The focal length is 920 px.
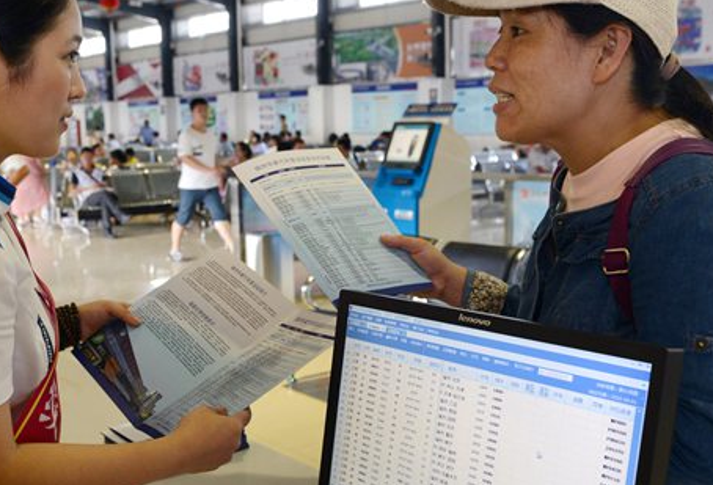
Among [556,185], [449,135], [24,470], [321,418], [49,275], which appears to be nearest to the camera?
[24,470]

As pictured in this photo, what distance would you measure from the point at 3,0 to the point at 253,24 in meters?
20.7

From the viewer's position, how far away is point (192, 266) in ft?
4.69

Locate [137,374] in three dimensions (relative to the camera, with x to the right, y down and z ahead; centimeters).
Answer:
(-34, 21, 141)

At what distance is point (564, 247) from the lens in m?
1.25

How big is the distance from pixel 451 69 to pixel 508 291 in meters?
15.6

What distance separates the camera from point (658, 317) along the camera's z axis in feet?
3.33

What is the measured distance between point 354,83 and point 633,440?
1802 centimetres

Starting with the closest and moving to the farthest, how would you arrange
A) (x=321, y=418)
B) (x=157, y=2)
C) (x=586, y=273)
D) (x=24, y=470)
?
(x=24, y=470) → (x=586, y=273) → (x=321, y=418) → (x=157, y=2)

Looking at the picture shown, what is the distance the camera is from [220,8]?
22200 mm

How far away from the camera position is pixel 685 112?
125 centimetres

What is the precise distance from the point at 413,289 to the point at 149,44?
80.6ft

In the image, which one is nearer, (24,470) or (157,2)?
(24,470)

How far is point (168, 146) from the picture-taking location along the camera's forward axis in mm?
20138

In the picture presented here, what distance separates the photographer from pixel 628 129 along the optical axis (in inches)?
48.8

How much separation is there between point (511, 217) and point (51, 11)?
5.90 meters

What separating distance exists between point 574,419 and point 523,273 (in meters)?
0.52

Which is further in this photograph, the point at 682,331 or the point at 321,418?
the point at 321,418

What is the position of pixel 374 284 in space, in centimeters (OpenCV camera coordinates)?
(3, 7, 146)

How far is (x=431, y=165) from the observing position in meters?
6.44

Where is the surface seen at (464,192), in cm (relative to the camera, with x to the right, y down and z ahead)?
(79, -37, 692)

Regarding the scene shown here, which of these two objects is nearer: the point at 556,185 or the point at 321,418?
the point at 556,185

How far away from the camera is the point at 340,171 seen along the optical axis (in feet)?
5.20
